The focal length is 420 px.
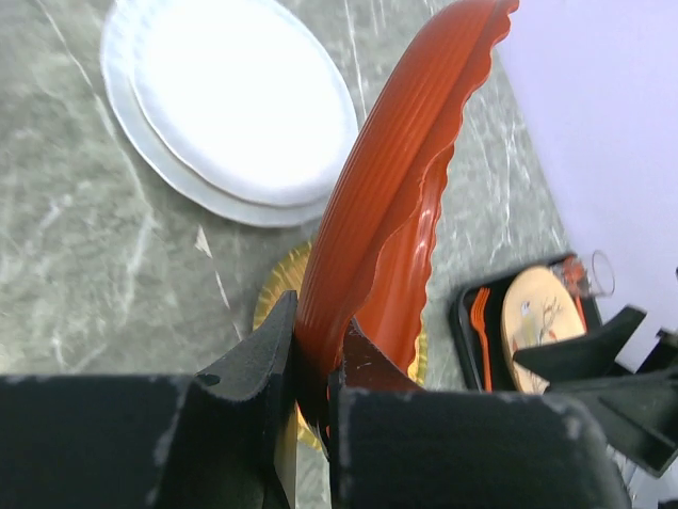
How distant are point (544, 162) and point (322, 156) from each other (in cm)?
51.2

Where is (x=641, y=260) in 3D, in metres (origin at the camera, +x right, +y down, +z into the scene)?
(0.486, 0.010, 0.666)

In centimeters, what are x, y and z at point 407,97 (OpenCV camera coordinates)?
(1.5, -3.4, 8.9)

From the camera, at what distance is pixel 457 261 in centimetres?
49.6

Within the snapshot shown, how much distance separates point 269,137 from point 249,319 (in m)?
0.15

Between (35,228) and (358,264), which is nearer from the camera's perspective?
(358,264)

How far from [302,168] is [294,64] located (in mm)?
100

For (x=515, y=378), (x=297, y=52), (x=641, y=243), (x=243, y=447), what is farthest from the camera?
(x=641, y=243)

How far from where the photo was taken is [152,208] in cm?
29.8

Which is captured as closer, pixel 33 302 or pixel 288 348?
pixel 288 348

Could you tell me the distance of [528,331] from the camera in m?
0.54

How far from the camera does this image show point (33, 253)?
0.814 feet

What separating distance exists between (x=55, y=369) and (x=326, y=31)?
40.8 centimetres

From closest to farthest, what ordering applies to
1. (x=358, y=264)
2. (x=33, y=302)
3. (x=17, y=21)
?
(x=358, y=264), (x=33, y=302), (x=17, y=21)

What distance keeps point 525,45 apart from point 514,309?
47.8cm

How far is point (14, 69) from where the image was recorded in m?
0.27

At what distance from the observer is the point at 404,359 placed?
6.99 inches

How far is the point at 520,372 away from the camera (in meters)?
0.48

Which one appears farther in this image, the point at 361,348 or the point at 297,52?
the point at 297,52

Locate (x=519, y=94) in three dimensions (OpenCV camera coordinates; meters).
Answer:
(0.318, -0.281, 0.731)

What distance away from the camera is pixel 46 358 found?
0.24m

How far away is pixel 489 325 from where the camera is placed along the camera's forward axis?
0.49 meters

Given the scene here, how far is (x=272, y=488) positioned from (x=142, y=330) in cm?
24.1
